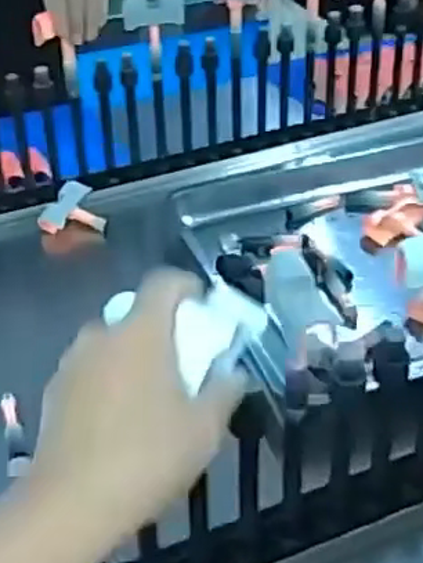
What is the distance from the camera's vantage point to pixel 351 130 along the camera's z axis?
120.7 centimetres

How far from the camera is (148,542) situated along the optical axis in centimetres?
59.5

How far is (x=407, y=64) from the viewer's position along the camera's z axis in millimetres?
1218

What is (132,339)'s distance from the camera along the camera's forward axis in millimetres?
371

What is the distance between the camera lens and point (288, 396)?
0.57 metres

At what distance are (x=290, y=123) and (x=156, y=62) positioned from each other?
24.3 centimetres

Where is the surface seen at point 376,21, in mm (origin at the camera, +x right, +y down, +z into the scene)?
(235, -368, 1144)

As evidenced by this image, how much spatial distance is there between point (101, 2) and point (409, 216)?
449mm

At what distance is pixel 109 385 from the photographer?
14.23 inches

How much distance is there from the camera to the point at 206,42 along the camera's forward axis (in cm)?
103.6

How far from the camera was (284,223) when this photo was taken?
1026mm

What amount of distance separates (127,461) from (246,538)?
1.033ft

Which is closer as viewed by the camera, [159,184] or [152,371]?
[152,371]

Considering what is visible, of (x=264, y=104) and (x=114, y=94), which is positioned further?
(x=264, y=104)

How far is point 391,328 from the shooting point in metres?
0.58

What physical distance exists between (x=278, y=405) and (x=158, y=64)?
60.2cm

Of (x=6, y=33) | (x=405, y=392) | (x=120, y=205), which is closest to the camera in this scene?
(x=405, y=392)

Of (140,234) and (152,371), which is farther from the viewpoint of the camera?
(140,234)

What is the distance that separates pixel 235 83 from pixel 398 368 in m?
0.60

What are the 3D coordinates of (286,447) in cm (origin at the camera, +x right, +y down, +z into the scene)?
(5.2, 11.5, 59.9)

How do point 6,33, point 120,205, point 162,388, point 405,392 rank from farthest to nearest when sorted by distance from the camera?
1. point 120,205
2. point 6,33
3. point 405,392
4. point 162,388

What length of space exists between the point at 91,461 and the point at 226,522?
287mm

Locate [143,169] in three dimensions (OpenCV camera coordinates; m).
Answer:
(-0.093, -0.152, 1.101)
